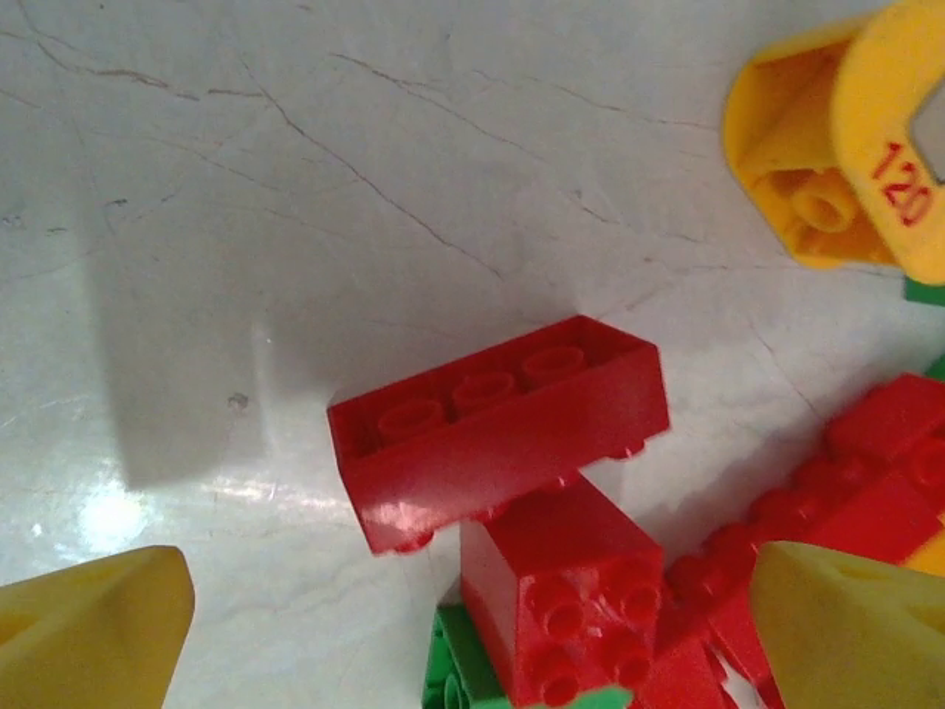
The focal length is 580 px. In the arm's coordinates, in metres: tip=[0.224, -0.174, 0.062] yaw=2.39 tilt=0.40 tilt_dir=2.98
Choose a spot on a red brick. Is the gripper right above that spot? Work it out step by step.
Red brick: pixel (495, 429)
Where the gripper would land: (443, 533)
Gap right in the image ~ 0.011 m
Gap up in the image ~ 0.018 m
Image right, in the arm's axes = (cos(yaw), sin(yaw)) = (cos(2.39), sin(2.39)) = (-0.731, 0.683)
Image up, in the arm's axes = (-sin(yaw), cos(yaw)) = (-0.683, -0.731)
Move = gap right * image right + gap up * image up = 0.011 * (-0.731, 0.683) + 0.018 * (-0.683, -0.731) = (-0.020, -0.006) m
Goal = tip + move = (0.224, -0.174) + (-0.020, -0.006) = (0.204, -0.180) m
Length of the move = sqrt((-0.020)**2 + (-0.006)**2) = 0.021 m
Lined up (within 0.02 m)? 0.021 >= 0.02, so no
